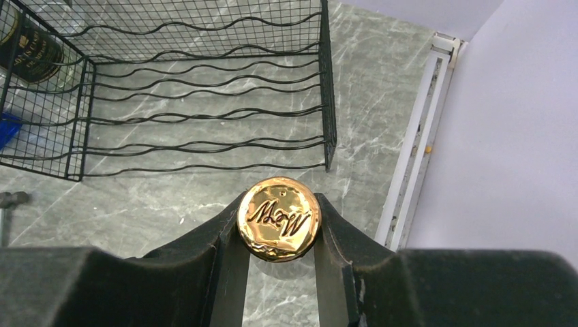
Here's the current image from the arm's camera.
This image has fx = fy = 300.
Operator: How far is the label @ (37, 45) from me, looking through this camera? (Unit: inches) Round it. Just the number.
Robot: 16
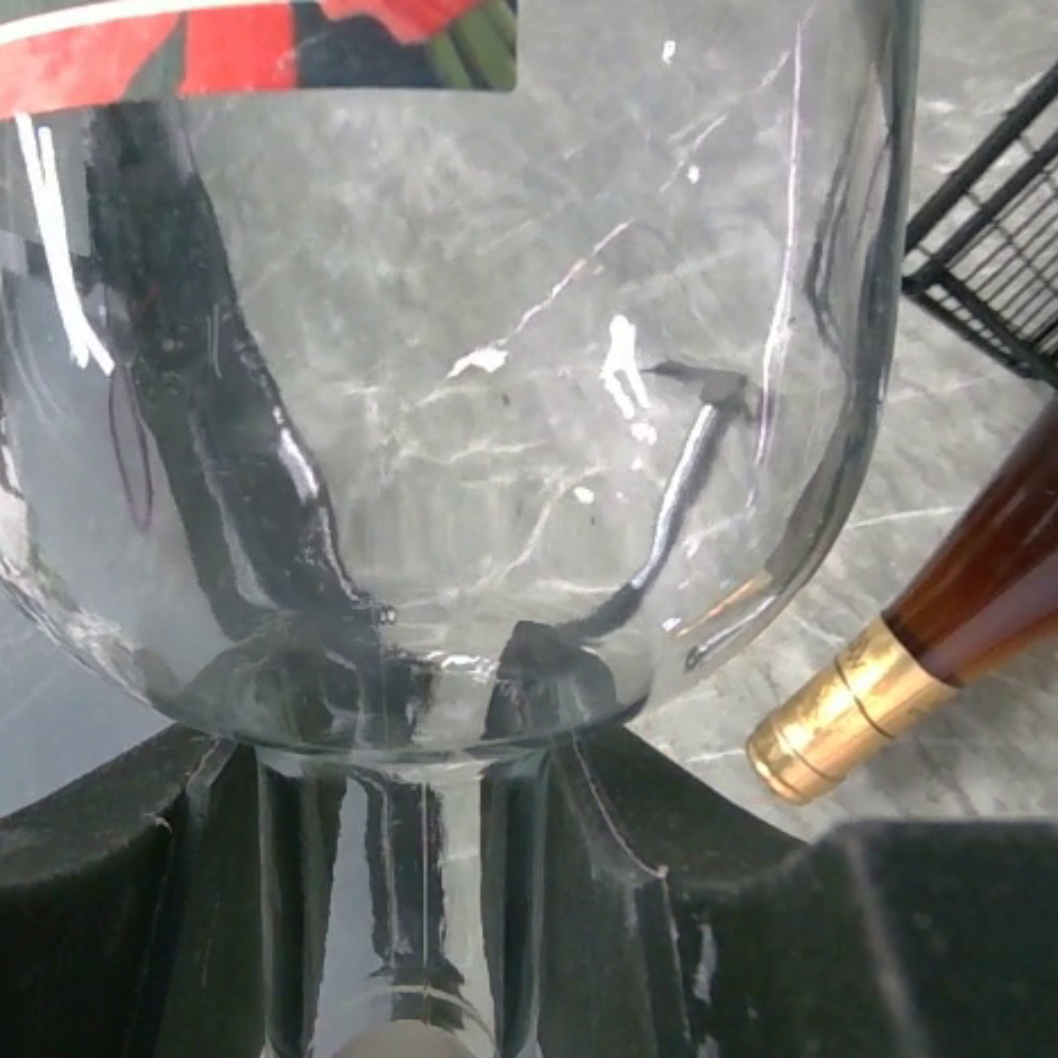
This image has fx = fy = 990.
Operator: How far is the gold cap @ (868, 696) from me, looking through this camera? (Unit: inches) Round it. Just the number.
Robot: 11
